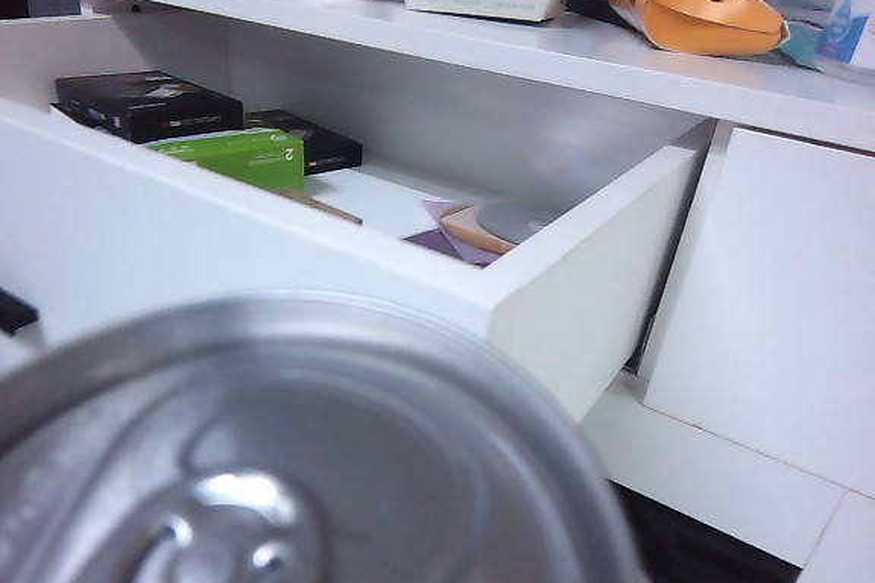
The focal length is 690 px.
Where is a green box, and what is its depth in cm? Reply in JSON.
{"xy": [240, 152], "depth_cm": 52.8}
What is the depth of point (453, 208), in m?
0.559
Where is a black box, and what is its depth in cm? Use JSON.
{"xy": [148, 100], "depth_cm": 53.2}
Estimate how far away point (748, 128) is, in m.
0.377
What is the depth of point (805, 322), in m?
0.396
